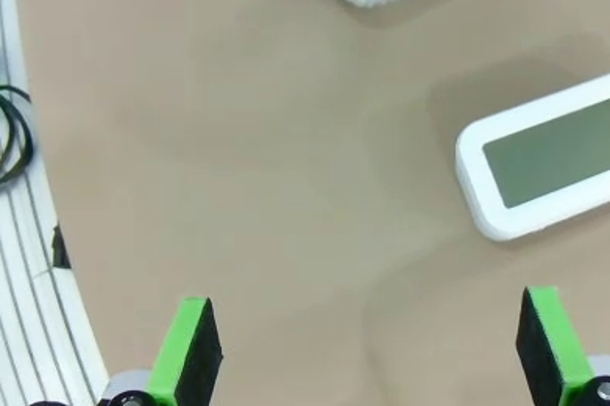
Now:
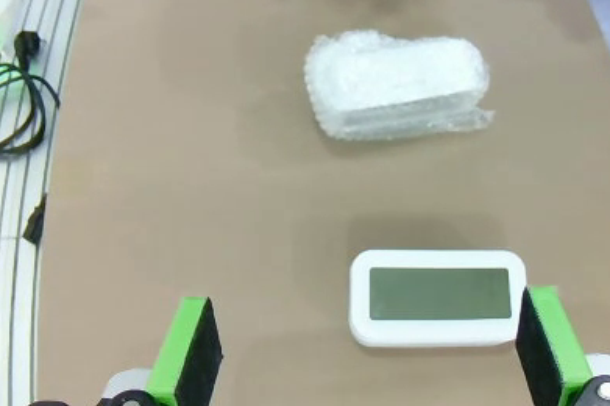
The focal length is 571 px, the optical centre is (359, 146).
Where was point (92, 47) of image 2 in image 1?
[42, 23]
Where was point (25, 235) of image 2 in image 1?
[56, 263]
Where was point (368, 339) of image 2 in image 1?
[507, 232]
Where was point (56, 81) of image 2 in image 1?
[24, 82]
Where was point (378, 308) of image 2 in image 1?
[509, 191]
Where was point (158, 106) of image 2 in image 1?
[142, 54]
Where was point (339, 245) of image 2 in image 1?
[426, 132]
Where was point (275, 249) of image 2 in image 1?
[349, 164]
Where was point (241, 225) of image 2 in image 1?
[296, 152]
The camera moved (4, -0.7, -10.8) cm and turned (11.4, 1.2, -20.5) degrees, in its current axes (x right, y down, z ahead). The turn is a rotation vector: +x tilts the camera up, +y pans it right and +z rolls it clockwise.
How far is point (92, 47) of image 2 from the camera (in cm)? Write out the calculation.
Match in image 1: (42, 23)
Lens distortion: too large to triangulate
Depth ~ 57.2 cm
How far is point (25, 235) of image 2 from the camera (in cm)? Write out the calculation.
Match in image 1: (56, 263)
Lens distortion: too large to triangulate
Depth ~ 58.3 cm
